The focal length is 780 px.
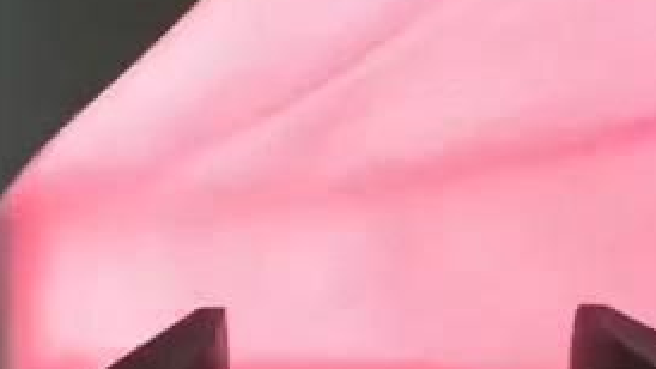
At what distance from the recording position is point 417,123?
0.663 ft

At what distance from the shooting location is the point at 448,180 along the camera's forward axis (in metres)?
0.198

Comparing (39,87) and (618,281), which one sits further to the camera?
(39,87)

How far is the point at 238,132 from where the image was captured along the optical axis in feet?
0.714

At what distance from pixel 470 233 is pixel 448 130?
0.027 meters

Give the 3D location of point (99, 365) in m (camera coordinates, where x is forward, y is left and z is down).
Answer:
(0.229, 0.068, 0.054)

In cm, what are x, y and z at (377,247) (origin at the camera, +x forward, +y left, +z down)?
(20.4, -1.3, 1.7)

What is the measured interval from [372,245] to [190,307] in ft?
0.186

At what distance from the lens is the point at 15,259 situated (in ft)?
0.788

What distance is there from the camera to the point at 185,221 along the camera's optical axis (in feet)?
0.728

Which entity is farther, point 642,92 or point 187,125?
point 187,125

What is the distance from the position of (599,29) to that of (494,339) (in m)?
0.080

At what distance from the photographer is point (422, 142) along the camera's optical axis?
0.660 feet

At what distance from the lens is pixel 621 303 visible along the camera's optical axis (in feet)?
0.604

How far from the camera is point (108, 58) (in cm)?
23.3

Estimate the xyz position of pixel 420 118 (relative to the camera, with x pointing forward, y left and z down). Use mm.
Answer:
(202, -24, -17)

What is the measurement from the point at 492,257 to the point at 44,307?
136 mm

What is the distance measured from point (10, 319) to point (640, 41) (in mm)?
197

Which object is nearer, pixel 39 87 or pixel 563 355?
pixel 563 355

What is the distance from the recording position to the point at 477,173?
19.6 cm

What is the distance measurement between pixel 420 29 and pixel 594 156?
0.180 ft
